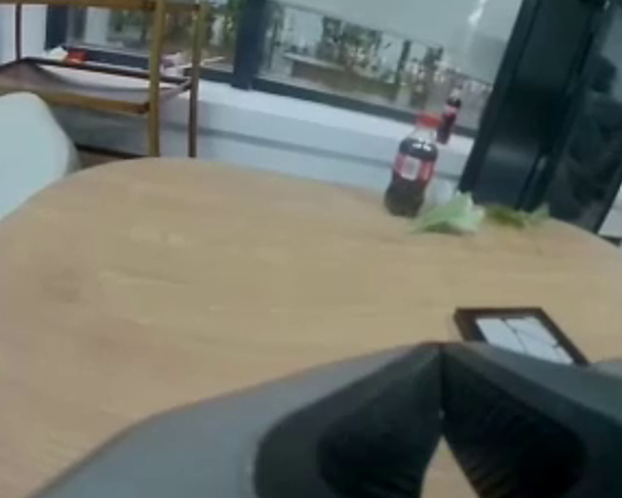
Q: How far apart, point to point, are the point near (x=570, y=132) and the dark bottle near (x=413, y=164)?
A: 59.3 cm
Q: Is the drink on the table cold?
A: I can't tell how cold the drink is from a photo.
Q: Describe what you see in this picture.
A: A gripper reaches over a light wooden table with a bottle of dark drink, some leafy greens and a dark-framed object on it, with a window, a wooden rack and a white chair beyond.
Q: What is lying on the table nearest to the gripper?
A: A dark-framed rectangular object with a pale face marked by dark lines is lying on the table nearest the gripper.
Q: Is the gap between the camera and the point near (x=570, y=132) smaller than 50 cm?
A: nope
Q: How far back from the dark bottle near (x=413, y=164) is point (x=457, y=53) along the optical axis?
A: 60.5 cm
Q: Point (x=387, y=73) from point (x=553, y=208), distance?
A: 84.2 cm
